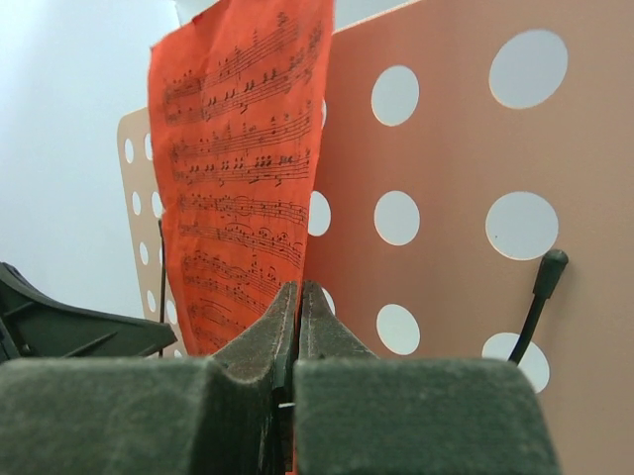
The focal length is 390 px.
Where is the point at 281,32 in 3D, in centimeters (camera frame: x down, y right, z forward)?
(-7.7, -1.4, 14.3)

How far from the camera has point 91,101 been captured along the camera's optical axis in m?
0.63

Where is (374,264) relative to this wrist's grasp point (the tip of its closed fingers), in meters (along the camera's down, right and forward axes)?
(-0.010, 0.027, 0.003)

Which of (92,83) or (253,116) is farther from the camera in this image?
(92,83)

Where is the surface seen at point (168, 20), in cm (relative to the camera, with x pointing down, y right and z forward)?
(-40.9, -28.1, 71.2)

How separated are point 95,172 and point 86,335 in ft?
1.64

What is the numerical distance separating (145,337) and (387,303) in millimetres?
182

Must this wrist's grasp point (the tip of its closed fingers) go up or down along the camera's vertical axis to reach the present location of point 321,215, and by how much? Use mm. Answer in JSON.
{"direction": "up", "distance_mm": 30}

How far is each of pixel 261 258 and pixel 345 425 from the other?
0.465 feet

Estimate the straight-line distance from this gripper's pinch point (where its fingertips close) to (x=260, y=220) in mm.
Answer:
38

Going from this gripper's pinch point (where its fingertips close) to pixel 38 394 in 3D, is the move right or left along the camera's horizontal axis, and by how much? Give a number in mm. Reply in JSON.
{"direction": "left", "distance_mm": 17}

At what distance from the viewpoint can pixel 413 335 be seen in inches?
5.65

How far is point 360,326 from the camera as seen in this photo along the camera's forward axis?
16.3 cm

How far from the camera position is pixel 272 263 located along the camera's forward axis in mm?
162

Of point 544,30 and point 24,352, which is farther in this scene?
point 24,352

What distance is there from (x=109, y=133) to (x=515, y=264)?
71.1 centimetres

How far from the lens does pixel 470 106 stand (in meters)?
0.12

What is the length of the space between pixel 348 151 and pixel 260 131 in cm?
3.7

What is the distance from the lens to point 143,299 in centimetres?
34.8

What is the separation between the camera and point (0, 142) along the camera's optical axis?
1.820 ft

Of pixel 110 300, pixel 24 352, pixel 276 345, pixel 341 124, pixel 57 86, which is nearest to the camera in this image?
pixel 276 345

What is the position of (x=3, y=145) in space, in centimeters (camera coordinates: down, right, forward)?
(-13.7, -46.0, 55.7)

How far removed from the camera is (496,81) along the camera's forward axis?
10.9 centimetres

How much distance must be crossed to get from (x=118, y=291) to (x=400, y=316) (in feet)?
2.25

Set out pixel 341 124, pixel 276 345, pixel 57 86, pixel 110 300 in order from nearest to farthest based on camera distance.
1. pixel 276 345
2. pixel 341 124
3. pixel 57 86
4. pixel 110 300

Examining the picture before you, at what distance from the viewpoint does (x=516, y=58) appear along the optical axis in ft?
0.34

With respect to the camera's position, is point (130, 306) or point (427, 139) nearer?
point (427, 139)
